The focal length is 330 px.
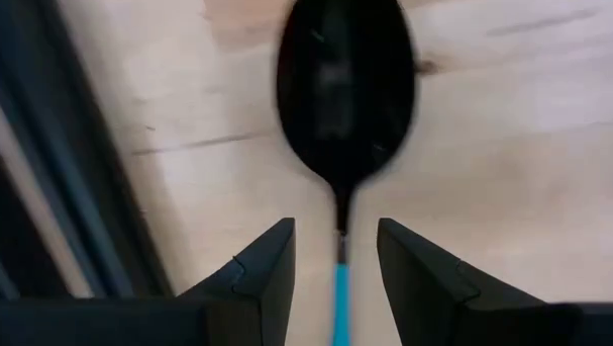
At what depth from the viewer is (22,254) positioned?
141mm

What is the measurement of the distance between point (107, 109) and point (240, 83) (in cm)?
5.5

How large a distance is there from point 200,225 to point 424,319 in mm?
95

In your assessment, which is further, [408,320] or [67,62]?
[67,62]

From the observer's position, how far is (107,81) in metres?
0.12

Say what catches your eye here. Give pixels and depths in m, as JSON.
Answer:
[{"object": "thin handle", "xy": [340, 296], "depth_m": 0.135}, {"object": "dark spoon bowl", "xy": [341, 90], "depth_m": 0.105}]

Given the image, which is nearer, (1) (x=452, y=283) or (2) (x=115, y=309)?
(2) (x=115, y=309)

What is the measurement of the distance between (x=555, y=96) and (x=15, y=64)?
0.17 metres

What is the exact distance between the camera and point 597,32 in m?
0.09

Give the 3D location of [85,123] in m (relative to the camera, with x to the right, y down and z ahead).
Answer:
(-0.080, -0.018, 0.119)

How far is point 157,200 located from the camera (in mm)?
135

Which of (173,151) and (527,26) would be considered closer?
(527,26)

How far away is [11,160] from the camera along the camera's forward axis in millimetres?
137

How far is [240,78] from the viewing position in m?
0.11

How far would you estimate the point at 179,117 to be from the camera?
0.12m

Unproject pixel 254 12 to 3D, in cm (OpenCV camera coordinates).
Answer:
(-1.7, -5.1, 10.6)

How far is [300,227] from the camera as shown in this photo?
12.8 cm
